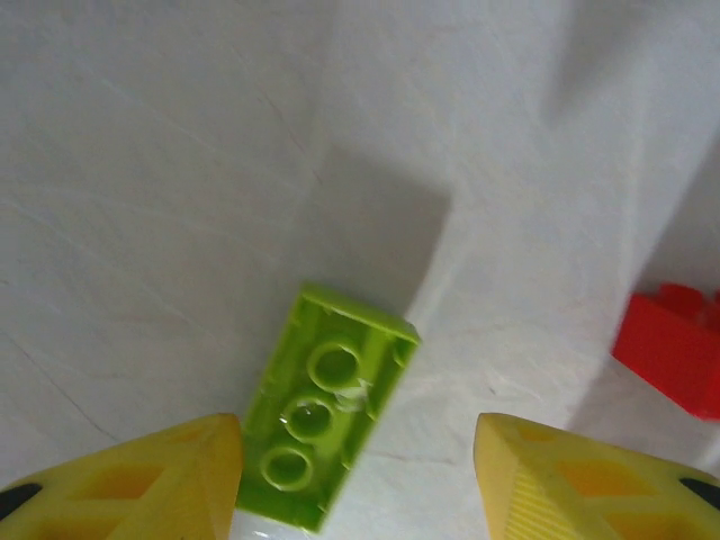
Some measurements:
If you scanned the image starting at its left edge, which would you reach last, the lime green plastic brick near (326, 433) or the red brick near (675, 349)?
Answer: the red brick
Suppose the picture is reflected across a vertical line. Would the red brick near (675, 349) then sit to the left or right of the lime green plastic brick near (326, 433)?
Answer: left
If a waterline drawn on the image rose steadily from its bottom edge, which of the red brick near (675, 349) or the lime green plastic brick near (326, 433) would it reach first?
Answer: the lime green plastic brick
